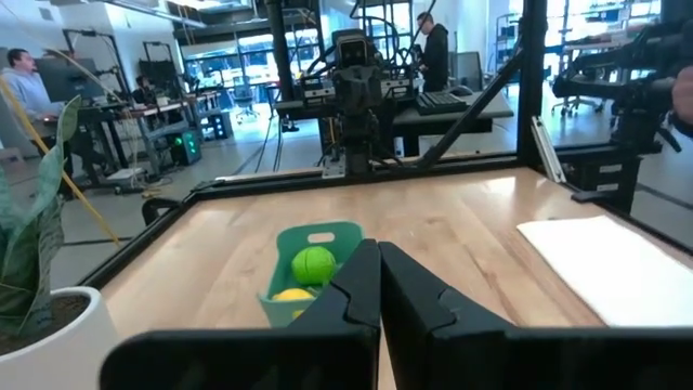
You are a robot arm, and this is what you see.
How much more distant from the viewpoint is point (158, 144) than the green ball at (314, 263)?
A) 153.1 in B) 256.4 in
A) 153.1 in
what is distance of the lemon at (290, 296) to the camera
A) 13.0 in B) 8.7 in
A) 13.0 in
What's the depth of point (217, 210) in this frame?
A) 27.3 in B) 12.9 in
A) 27.3 in
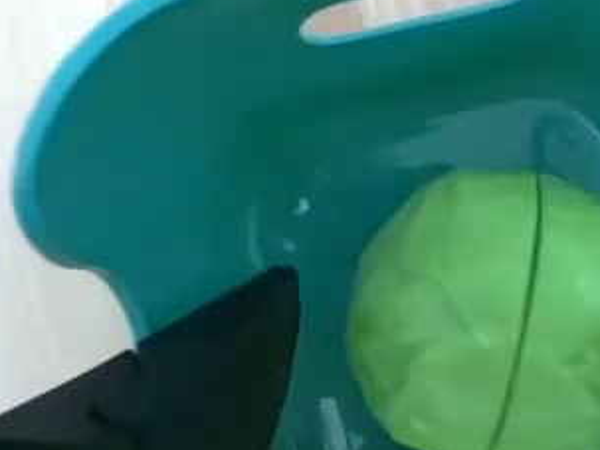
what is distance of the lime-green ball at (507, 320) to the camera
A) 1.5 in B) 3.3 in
B) 3.3 in
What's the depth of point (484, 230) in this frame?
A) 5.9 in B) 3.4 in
B) 3.4 in
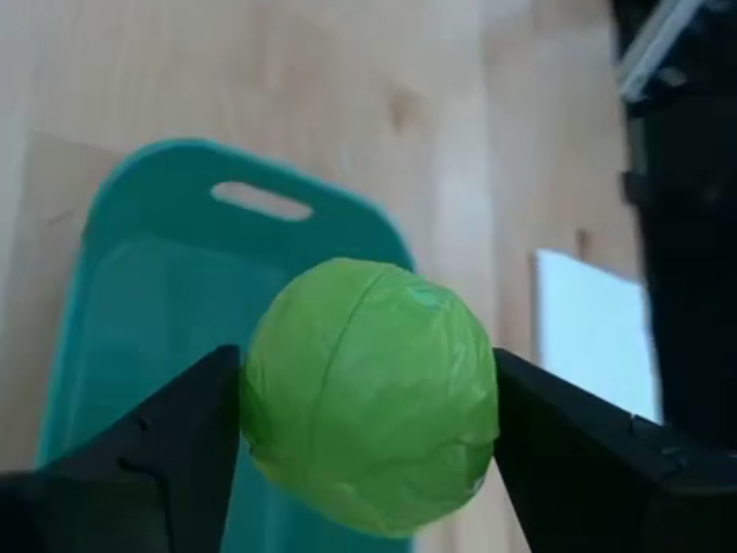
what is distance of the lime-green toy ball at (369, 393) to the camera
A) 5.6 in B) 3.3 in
B) 3.3 in
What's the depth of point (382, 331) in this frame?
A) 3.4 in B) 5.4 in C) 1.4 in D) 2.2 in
A) 3.4 in
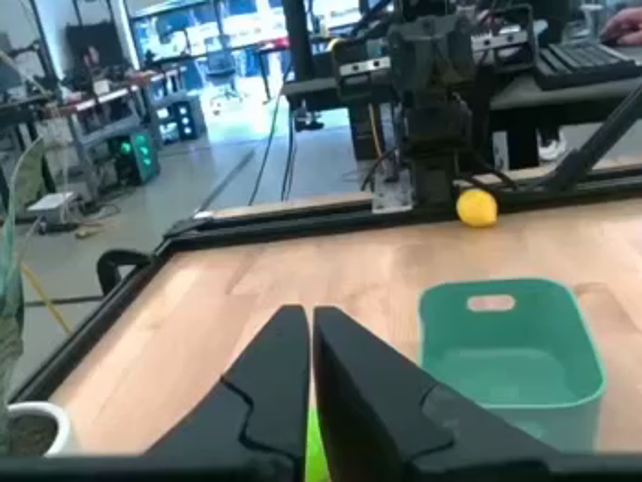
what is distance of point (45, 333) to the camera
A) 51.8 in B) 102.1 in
B) 102.1 in
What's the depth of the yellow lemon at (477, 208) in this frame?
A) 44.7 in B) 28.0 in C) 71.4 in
B) 28.0 in
